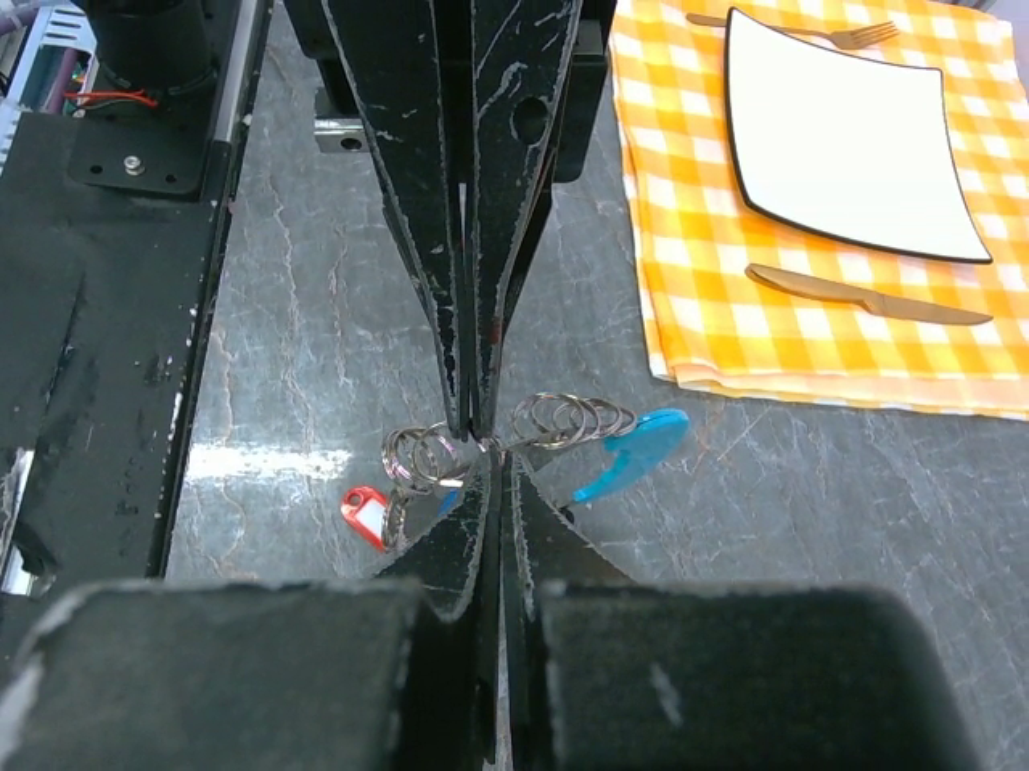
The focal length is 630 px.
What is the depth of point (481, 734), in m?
0.07
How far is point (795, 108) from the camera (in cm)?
51.7
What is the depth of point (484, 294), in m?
0.14
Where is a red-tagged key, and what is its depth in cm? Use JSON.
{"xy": [362, 506], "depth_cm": 33.0}
